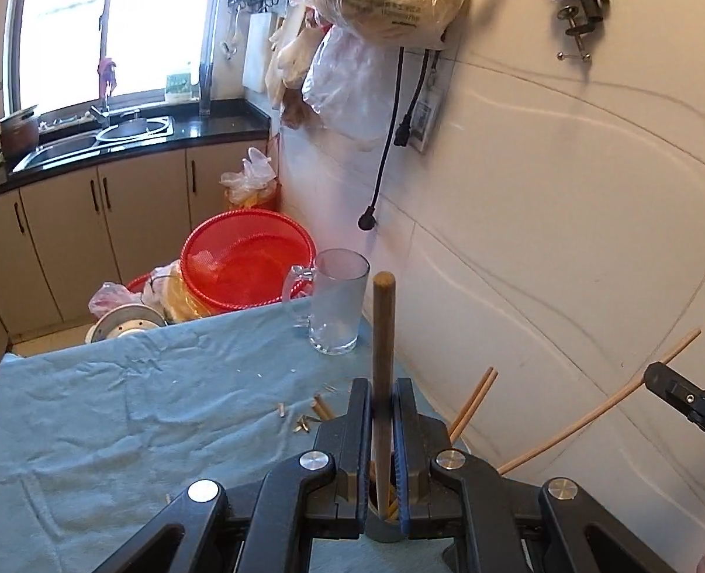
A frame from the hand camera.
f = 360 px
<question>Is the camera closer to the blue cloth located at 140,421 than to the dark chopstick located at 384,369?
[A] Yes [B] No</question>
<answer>[B]</answer>
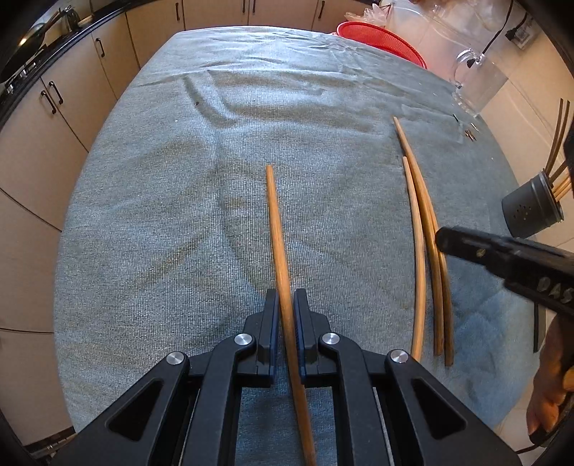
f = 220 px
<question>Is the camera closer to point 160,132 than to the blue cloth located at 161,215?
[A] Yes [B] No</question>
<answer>[B]</answer>
